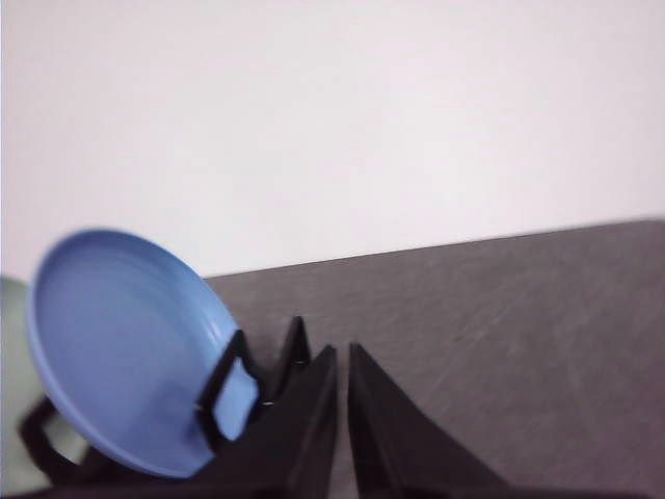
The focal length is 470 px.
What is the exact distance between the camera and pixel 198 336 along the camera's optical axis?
43.1cm

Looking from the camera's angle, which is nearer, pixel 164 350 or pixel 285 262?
pixel 164 350

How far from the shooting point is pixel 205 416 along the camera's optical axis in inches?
12.34

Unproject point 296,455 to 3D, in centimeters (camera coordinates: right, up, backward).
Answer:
(-0.7, -3.3, -7.4)

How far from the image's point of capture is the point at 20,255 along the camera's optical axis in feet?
2.558

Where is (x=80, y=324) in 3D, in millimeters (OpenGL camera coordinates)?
(-180, -53, -326)

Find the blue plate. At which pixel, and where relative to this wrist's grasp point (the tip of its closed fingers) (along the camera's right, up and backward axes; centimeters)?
(131, 348), offset (-16.2, -4.8, -23.8)

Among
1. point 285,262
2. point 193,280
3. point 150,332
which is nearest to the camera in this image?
point 150,332

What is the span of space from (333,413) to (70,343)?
0.267 metres

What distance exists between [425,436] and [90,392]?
29.2 centimetres

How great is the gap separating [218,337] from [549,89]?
1.817ft

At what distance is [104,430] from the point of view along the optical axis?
28.8 cm

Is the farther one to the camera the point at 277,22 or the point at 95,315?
the point at 277,22

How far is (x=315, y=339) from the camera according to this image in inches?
20.44

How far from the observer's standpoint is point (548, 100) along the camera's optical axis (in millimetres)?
664

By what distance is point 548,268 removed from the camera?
1.928ft

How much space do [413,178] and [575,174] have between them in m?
0.237

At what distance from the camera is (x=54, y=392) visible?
0.261 meters
